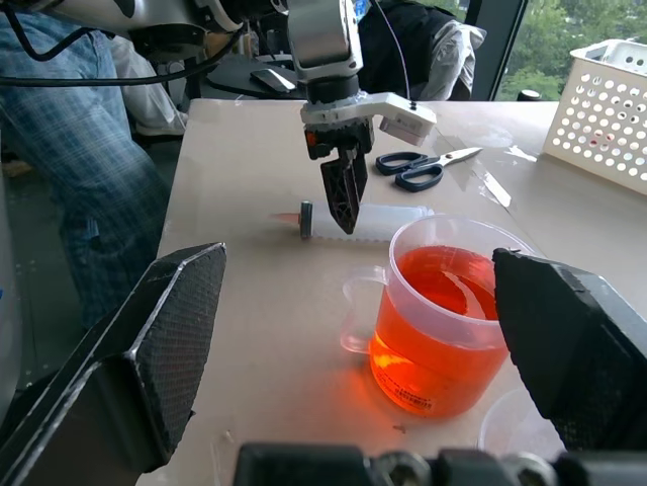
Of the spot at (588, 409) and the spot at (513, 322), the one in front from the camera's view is the spot at (588, 409).
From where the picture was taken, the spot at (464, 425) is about 24.0 centimeters away.
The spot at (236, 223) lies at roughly 39.1 centimeters from the camera.
